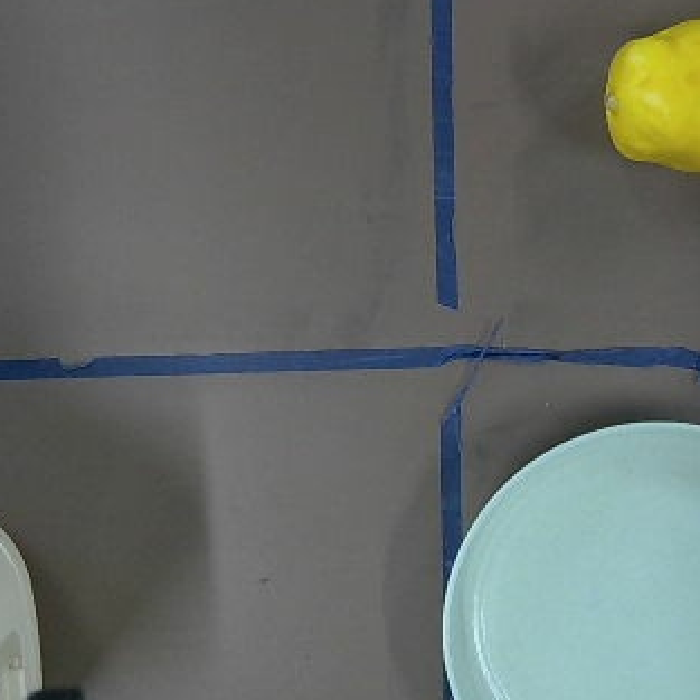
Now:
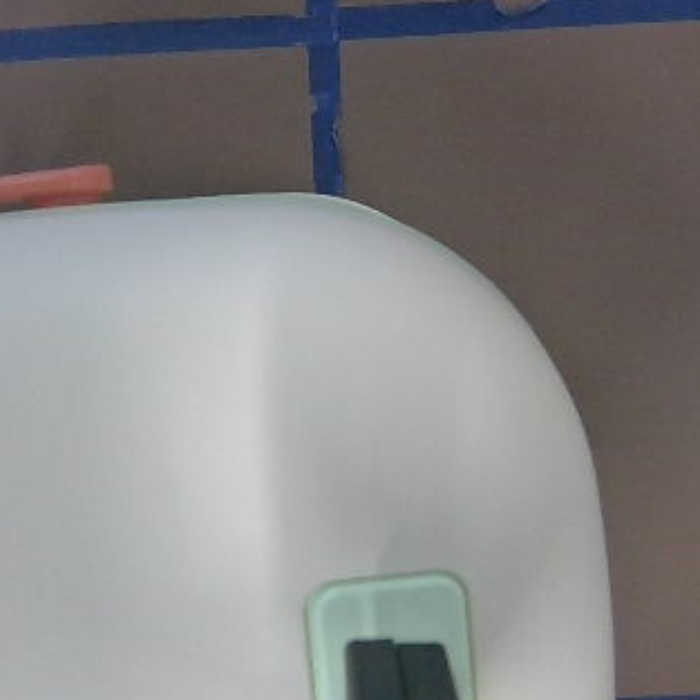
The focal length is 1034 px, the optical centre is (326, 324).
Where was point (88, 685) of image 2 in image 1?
out of view
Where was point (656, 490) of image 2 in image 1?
[176, 680]
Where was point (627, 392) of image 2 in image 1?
[154, 613]
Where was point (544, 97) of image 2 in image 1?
[93, 420]
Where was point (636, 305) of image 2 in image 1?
[157, 555]
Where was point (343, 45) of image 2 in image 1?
out of view
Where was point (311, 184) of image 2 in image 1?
out of view
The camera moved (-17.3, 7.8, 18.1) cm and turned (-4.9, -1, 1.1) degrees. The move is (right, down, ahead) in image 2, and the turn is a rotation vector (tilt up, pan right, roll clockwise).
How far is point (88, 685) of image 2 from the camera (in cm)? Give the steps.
Same point in image 1: out of view, so can't triangulate
Depth ≈ 17.0 cm
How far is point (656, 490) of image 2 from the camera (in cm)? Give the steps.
Same point in image 1: (176, 680)
Lens distortion: small
Without the rotation = (176, 680) rotated by (4.9, 1, -1.1) degrees = (204, 586)
Disparity in x = 204 - 656 = -452 px
Pixels from centre = 204 - 326 = -122 px
Depth = (focal length · move right - pixels from centre · move ahead) / disparity = (1034 · (-17.3) - (-122) · 18.1) / (-452) = (-17888.2 - (-2208.2)) / (-452) = -15680 / (-452) = 34.7 cm
